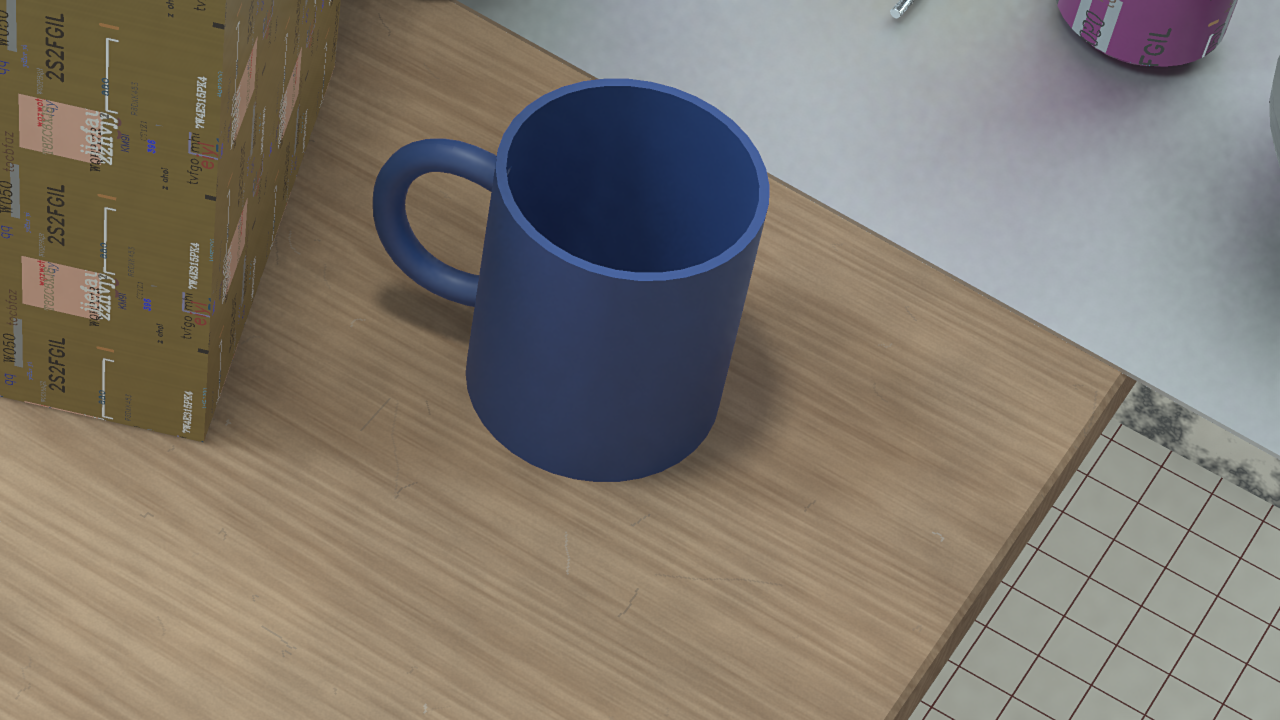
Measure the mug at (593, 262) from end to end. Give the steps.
Real size ≈ 11.9 cm
Endpoints: (534, 101), (669, 467)
Apparent size = √((669 - 534)² + (467 - 101)²) = 390 px
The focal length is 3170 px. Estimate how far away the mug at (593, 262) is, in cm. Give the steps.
Distance from the camera = focal length · real size / apparent size = 3170 · 11.9 / 390 = 96.7 cm
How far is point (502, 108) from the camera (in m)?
1.043
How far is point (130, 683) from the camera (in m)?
0.880
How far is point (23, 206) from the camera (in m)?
0.872
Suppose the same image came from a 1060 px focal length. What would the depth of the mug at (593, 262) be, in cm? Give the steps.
Distance from the camera = focal length · real size / apparent size = 1060 · 11.9 / 390 = 32.3 cm
